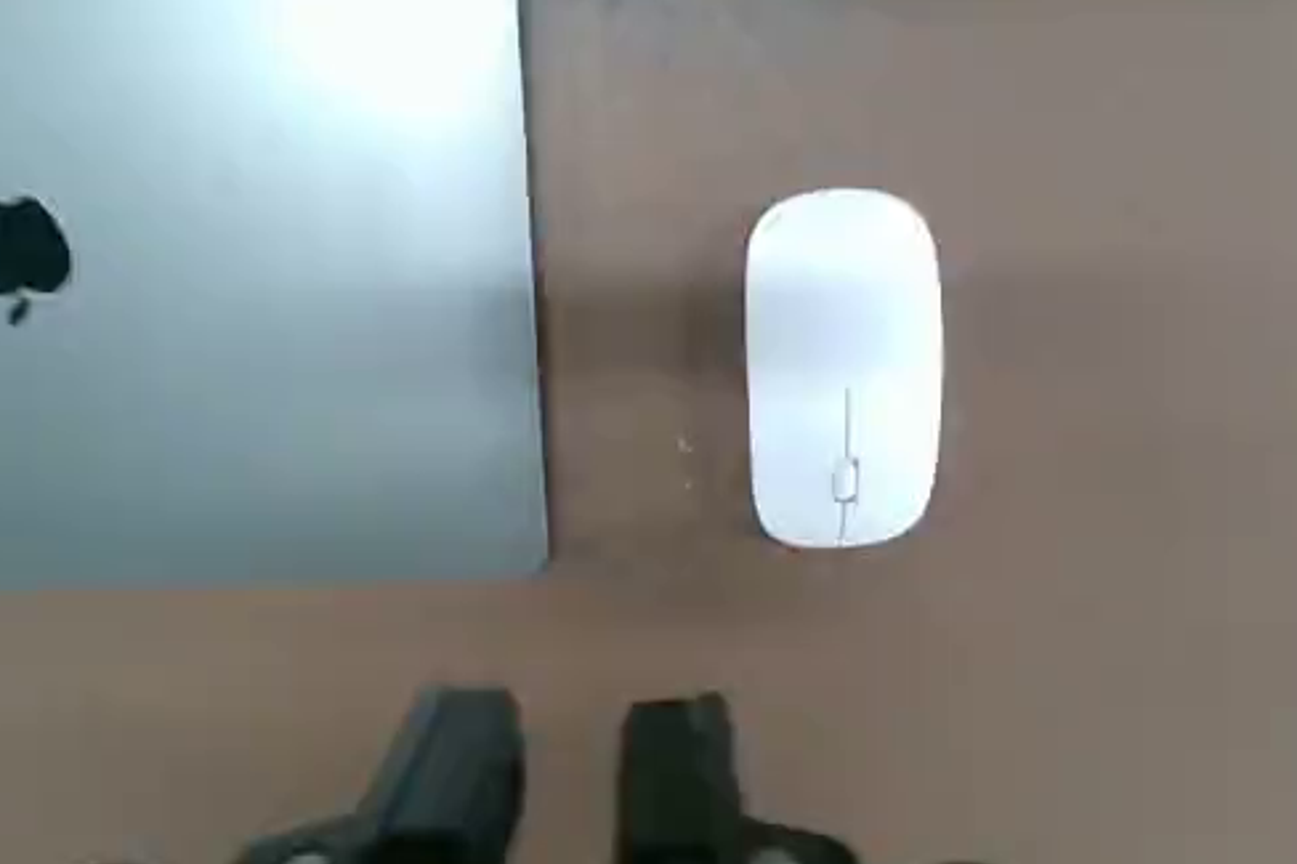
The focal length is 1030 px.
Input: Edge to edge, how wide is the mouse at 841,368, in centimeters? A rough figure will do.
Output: 6 cm.
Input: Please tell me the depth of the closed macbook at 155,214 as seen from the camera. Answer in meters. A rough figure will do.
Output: 0.30 m.
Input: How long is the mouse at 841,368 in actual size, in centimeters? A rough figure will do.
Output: 11 cm.
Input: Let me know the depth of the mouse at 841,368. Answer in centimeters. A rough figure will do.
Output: 31 cm.
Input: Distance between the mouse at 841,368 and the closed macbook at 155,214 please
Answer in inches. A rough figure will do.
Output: 8 in.
